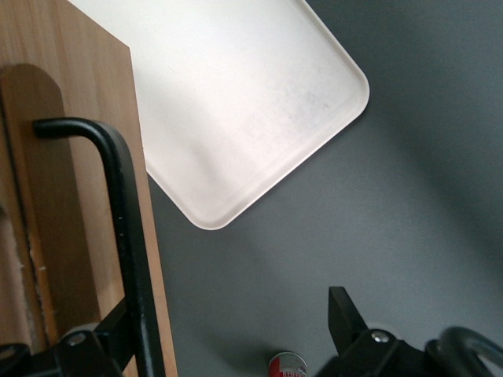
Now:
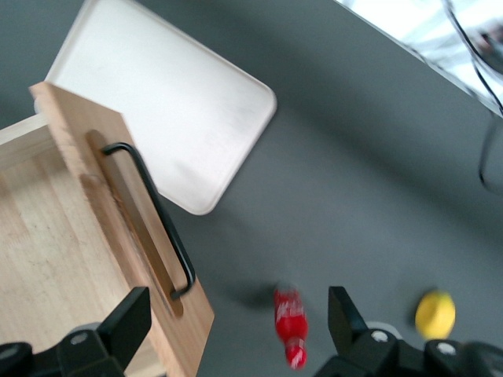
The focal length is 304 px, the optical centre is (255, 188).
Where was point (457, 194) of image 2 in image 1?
out of view
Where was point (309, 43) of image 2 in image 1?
[446, 28]
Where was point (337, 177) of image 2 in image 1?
[415, 237]
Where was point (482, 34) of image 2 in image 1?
out of view
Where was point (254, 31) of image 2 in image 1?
out of view
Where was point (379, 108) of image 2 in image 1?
out of view
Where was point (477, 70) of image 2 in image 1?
out of view
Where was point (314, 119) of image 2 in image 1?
[413, 145]
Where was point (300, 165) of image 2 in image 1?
[369, 204]
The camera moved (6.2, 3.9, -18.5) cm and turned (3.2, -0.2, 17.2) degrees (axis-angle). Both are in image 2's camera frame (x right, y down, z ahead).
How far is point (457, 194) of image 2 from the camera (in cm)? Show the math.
Match in image 1: out of view, so can't triangulate
Depth by eye ≈ 55.5 cm
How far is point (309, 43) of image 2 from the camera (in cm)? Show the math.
Match in image 1: (446, 28)
Lens distortion: small
Corrected for the turn = (446, 28) rotated by (-3.2, 0.2, -17.2) degrees = (390, 1)
Parallax in x = 390 − 309 = 81 px
Pixels from centre = 390 − 255 = 135 px
Depth = (focal length × move right − pixels from centre × move ahead) / parallax = (304 × 6.2 − 135 × (-18.5)) / 81 = (1884.8 − (-2497.5)) / 81 = 4382.3 / 81 = 54.1 cm
